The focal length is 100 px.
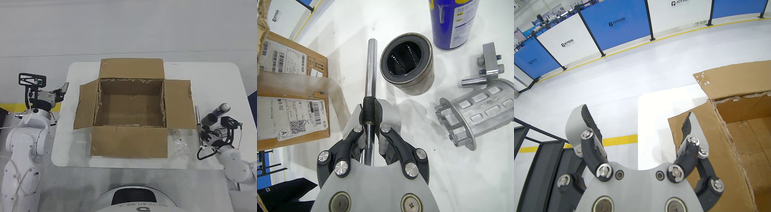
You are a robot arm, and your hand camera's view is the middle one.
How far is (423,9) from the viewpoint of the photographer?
0.15 metres

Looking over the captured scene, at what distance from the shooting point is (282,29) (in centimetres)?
237.9
